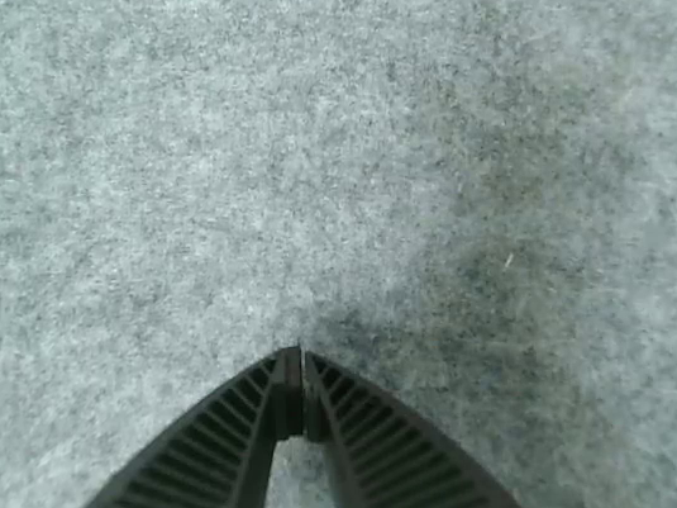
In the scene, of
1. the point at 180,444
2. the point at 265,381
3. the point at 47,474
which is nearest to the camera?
the point at 180,444

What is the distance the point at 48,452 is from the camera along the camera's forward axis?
0.147 m

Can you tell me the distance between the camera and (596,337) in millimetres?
152

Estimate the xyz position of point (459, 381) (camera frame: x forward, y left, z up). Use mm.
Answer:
(150, -32, -34)

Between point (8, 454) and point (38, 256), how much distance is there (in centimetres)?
5.3

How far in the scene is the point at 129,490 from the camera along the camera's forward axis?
8.7cm

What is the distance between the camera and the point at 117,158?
0.555 feet

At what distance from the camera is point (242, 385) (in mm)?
114

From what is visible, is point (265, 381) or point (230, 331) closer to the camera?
point (265, 381)

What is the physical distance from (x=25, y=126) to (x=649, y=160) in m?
0.183

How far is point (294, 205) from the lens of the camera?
16.4 cm

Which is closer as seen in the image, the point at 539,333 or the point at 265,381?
the point at 265,381

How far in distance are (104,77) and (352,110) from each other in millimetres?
77

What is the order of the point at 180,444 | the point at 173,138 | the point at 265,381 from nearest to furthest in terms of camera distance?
1. the point at 180,444
2. the point at 265,381
3. the point at 173,138

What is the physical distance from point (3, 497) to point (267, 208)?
0.102 meters

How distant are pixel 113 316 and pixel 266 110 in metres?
0.074

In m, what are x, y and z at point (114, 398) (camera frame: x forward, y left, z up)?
(0.150, 0.059, -0.038)

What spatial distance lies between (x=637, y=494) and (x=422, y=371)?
2.37 inches

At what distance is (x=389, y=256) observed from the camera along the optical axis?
0.159 m

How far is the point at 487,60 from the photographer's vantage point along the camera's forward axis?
0.175 metres

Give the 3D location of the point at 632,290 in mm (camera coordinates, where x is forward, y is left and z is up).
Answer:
(155, -79, -10)

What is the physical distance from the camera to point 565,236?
0.523 feet

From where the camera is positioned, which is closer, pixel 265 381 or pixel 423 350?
pixel 265 381
